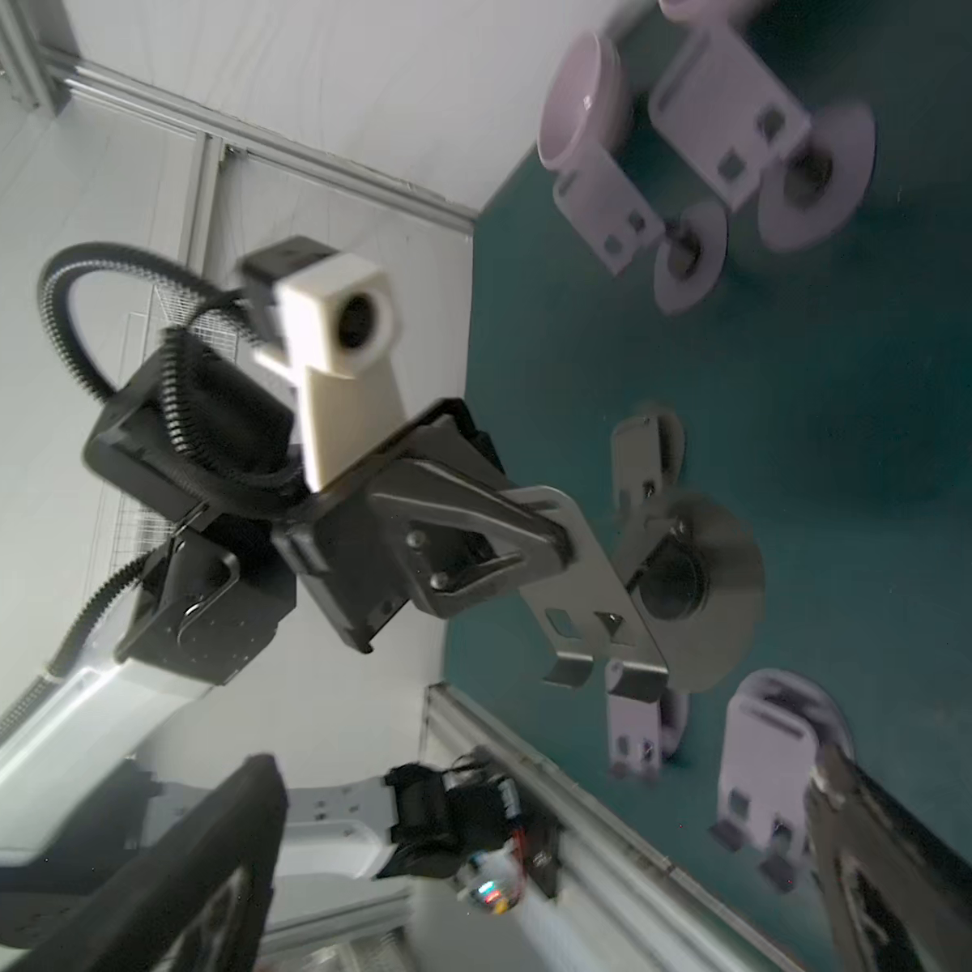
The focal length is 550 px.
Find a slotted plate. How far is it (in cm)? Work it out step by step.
Pixel: (727, 116)
Edge pixels: (675, 58), (771, 163)
Apparent span = √((771 − 675)² + (163 − 58)²) = 142 px
Actual span ≈ 8.0 cm
Distance = focal length × actual span / apparent span = 550 × 8.0 / 142 = 31.0 cm
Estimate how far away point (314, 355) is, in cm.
17.9
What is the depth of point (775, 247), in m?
0.38
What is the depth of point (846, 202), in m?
0.34
